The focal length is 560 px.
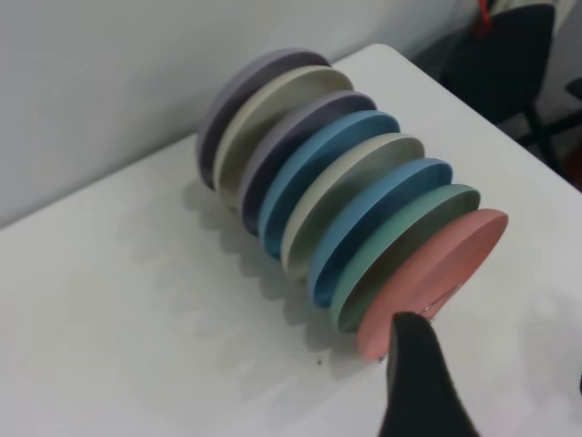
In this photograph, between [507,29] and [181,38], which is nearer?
[181,38]

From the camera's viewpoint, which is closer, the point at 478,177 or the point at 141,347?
the point at 141,347

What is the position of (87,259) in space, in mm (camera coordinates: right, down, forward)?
(-233, 39, 626)

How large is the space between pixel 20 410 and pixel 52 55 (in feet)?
1.058

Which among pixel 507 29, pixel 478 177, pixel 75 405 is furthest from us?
pixel 507 29

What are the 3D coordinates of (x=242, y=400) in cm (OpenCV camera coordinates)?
(-5.5, 17.9, 56.9)

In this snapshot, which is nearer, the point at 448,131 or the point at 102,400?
the point at 102,400

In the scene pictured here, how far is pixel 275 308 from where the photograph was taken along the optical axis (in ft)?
2.114

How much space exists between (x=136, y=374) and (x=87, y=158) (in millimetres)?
247

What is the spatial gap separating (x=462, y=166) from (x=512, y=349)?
0.275 metres

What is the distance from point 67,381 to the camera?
0.539 meters

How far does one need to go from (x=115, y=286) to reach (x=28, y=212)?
134 millimetres

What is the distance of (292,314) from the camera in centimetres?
64.0

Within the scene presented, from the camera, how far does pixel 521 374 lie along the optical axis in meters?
0.644

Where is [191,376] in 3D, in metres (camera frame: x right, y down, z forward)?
(-0.108, 0.156, 0.572)

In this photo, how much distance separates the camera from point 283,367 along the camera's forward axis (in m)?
0.601

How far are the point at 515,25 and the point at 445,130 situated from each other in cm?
45.0

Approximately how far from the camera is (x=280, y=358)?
1.991ft

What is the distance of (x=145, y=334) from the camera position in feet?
1.930

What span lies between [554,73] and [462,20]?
719mm

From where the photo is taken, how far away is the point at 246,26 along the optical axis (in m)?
0.641

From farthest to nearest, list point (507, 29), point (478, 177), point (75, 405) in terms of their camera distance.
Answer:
point (507, 29) → point (478, 177) → point (75, 405)

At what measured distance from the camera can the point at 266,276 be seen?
66.6 centimetres
